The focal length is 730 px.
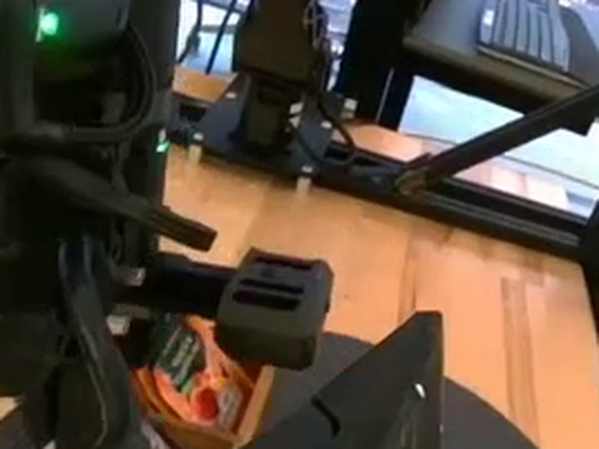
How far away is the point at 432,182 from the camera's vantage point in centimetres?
71.6

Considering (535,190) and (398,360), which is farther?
(535,190)

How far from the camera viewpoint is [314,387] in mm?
503

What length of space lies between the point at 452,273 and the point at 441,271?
1.1cm

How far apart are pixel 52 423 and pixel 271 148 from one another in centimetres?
46.7

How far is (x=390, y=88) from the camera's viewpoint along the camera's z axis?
1.090m

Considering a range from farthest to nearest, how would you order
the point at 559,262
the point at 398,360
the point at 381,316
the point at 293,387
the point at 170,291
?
the point at 559,262 → the point at 381,316 → the point at 293,387 → the point at 170,291 → the point at 398,360

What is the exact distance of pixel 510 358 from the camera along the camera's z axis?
57.7 centimetres

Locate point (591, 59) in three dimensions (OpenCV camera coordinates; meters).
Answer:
(0.487, -0.279, 1.146)

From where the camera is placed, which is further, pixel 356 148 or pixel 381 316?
pixel 356 148

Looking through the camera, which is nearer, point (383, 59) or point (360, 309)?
point (360, 309)

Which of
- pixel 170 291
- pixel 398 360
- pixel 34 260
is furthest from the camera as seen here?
pixel 170 291

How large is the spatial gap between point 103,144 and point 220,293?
0.235ft

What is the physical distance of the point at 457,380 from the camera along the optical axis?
54.4 centimetres

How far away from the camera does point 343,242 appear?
0.662 m

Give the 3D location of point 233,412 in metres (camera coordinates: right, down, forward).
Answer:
(-0.036, 0.110, 0.440)

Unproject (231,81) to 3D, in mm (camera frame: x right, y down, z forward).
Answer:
(-69, -155, 811)

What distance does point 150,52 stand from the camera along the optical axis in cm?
22.8

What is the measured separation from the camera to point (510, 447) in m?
0.493

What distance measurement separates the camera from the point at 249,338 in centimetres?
24.5

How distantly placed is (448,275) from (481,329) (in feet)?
0.228

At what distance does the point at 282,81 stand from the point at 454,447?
36.9 centimetres

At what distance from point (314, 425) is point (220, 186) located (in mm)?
633
